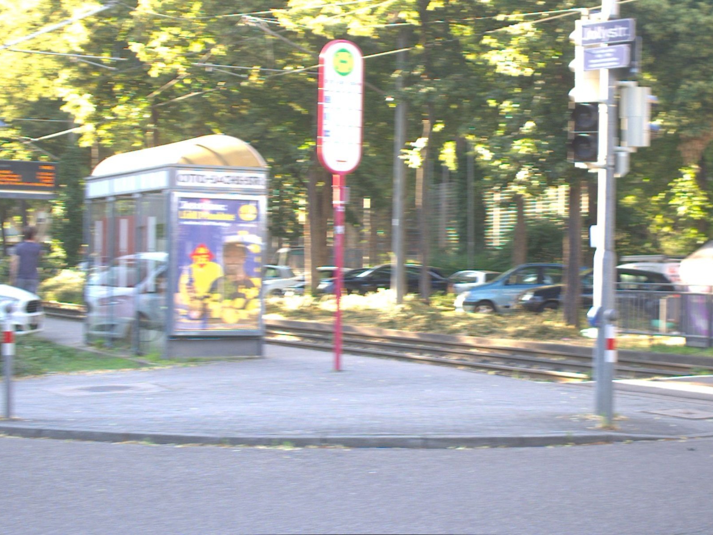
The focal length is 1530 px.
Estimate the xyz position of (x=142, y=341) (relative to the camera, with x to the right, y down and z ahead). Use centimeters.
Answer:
(-318, 109, 2264)

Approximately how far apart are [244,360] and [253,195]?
7.13 feet

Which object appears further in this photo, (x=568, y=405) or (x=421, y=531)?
(x=568, y=405)

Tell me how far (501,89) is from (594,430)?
918 inches

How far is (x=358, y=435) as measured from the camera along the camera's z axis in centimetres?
1209

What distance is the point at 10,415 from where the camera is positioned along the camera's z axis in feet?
44.4

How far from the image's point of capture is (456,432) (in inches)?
489

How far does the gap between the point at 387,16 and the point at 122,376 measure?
16.6 metres

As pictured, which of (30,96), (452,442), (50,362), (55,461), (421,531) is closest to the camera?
(421,531)

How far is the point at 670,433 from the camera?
42.6 ft

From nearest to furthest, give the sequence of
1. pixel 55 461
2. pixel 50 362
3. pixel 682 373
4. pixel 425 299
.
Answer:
1. pixel 55 461
2. pixel 50 362
3. pixel 682 373
4. pixel 425 299

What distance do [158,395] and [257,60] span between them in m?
21.8

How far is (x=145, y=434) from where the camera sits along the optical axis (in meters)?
12.1

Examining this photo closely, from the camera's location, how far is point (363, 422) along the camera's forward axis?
43.5ft

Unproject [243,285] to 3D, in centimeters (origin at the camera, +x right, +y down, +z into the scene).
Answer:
(-149, 23, 2027)

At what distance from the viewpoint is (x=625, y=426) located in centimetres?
1271

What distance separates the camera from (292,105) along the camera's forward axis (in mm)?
46157

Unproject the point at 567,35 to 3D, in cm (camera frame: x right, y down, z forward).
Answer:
(384, -417, 2770)

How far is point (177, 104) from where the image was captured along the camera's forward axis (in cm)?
4840

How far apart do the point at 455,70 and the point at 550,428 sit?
77.8 ft

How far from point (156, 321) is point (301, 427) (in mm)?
9041

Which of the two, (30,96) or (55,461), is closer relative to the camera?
(55,461)

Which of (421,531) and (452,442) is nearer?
(421,531)
